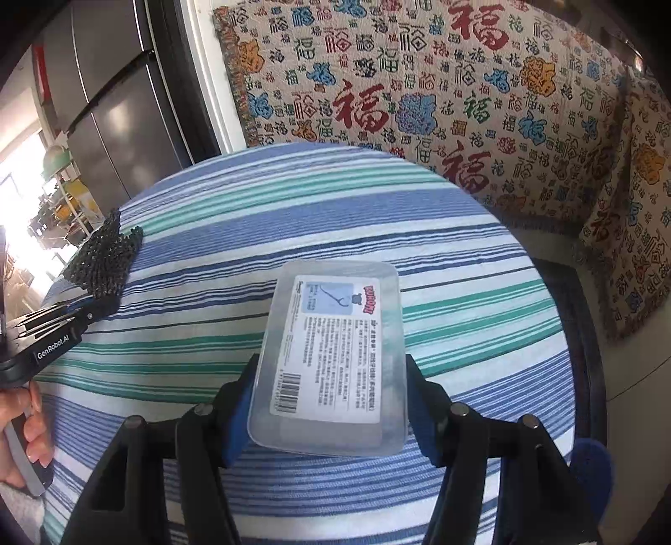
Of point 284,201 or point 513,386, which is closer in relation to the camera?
point 513,386

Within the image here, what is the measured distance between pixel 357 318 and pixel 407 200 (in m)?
0.179

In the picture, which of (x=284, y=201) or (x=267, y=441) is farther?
(x=284, y=201)

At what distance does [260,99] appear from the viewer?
18.31 inches

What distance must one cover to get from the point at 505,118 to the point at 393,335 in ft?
1.868

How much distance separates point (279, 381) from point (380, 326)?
0.046 meters

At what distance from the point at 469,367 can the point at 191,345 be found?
18.1 cm

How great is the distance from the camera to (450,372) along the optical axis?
13.1 cm

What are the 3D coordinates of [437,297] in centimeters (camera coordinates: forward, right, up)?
(16.5, 7.2, -0.5)

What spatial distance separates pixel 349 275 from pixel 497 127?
21.65 inches

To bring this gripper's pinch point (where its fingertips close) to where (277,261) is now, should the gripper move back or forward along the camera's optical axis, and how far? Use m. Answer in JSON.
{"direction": "forward", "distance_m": 0.072}

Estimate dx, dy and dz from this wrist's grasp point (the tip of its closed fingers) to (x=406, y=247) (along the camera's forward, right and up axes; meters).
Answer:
(0.068, 0.059, 0.070)

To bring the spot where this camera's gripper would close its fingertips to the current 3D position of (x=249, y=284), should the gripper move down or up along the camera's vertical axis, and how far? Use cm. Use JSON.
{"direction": "up", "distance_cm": 4.0}

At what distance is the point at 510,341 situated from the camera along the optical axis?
137mm

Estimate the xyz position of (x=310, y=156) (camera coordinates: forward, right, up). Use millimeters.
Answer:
(331, -29, 189)

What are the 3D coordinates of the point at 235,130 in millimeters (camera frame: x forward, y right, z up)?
(528, -240, 401)

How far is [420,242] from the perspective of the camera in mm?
200

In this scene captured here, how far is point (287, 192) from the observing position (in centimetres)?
26.9

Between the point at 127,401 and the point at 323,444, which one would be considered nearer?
the point at 323,444

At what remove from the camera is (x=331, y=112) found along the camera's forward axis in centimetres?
47.0

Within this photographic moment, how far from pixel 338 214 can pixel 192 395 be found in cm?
19.2

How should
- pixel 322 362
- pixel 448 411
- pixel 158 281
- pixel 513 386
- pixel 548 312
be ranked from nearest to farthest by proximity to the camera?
pixel 448 411
pixel 322 362
pixel 513 386
pixel 548 312
pixel 158 281

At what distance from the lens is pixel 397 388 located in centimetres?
9.1

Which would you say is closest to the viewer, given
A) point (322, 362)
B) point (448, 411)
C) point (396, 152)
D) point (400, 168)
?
point (448, 411)

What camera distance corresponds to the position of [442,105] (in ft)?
1.275

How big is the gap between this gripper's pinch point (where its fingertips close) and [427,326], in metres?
0.065

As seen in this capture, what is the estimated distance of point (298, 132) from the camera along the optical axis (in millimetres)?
526
